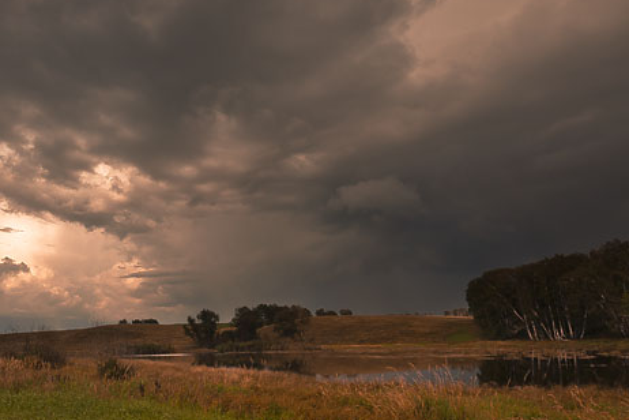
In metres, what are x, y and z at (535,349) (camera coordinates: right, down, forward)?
(26.43, 19.07, 74.38)

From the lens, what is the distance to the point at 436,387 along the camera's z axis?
63.7 feet

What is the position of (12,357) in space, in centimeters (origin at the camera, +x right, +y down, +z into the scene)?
(-1882, 934, 2654)

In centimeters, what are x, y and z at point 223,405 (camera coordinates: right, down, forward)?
(-315, 667, 1603)

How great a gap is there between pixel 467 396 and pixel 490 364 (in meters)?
36.3

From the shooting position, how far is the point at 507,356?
211ft

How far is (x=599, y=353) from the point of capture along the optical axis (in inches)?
2604

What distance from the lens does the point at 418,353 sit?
75531mm

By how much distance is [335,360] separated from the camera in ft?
202

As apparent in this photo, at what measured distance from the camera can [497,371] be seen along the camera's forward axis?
44.5 meters

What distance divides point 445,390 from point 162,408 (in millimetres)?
10511

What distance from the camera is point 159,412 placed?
13657mm

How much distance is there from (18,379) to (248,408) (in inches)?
478

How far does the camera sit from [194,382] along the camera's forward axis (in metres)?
20.5

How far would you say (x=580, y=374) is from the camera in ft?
134

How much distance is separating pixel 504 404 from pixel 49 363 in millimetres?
23413
